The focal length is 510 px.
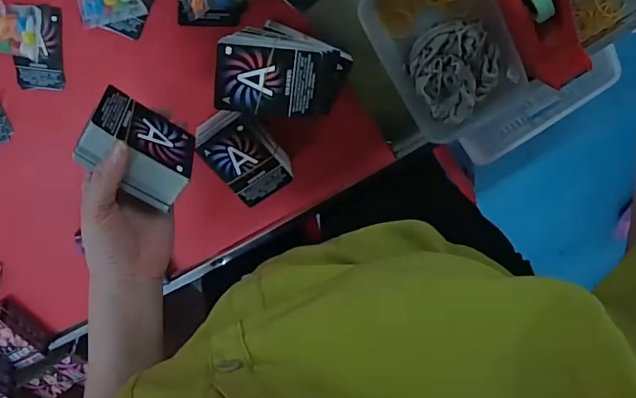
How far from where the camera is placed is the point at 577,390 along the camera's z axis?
0.175 m

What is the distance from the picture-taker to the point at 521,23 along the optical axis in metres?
0.382

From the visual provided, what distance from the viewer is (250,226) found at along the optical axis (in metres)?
0.556

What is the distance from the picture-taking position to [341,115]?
0.487 metres

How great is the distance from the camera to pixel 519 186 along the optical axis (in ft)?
4.036

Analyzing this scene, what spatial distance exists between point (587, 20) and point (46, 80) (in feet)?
1.824

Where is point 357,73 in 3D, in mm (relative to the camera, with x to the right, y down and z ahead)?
(39, -127, 507)

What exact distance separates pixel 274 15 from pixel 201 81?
91 millimetres

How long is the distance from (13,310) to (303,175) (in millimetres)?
492

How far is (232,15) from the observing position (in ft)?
1.423

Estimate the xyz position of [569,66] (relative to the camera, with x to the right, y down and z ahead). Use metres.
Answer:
(0.228, -0.115, 0.411)

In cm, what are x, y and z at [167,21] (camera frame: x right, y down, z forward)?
(-14.1, -15.3, 42.9)

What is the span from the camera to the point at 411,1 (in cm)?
42.8

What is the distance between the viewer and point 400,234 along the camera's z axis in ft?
1.451

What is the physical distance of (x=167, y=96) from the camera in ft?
1.522
